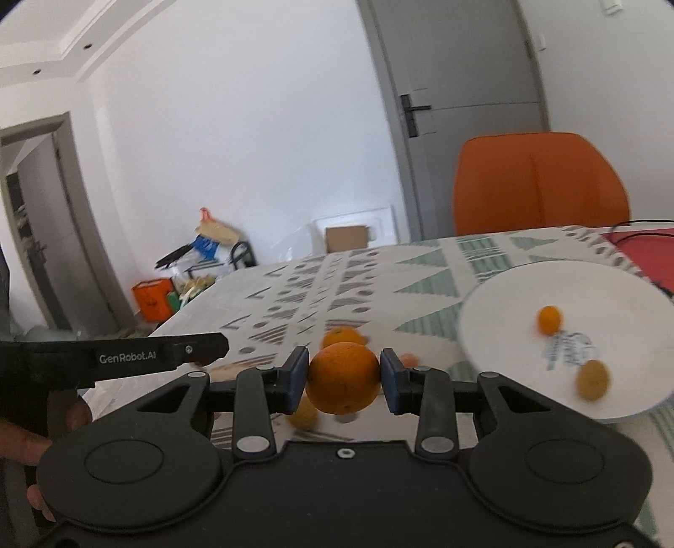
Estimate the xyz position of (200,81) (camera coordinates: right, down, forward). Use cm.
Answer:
(-91.2, -123.1, 153.4)

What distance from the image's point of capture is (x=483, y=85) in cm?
128.0

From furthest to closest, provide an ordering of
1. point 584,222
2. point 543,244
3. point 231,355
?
point 584,222
point 543,244
point 231,355

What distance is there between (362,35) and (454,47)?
1.571ft

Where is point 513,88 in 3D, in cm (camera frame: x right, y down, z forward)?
(86.4, -98.5, 124.4)

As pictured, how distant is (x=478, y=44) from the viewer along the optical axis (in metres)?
1.18

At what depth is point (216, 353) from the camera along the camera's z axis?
0.17 m

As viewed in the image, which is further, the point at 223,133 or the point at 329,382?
the point at 223,133

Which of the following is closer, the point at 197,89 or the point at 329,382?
the point at 329,382

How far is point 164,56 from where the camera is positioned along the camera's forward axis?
1466mm

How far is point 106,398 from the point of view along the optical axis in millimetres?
286

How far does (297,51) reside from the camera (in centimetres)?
138.5

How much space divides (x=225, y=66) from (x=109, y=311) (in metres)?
2.23

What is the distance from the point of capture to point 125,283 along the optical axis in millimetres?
2193

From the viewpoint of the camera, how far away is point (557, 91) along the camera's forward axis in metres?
1.05

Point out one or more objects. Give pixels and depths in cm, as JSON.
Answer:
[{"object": "small orange fruit", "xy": [550, 320], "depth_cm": 22.4}]

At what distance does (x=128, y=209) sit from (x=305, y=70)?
173.0cm

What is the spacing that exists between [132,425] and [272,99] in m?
1.85
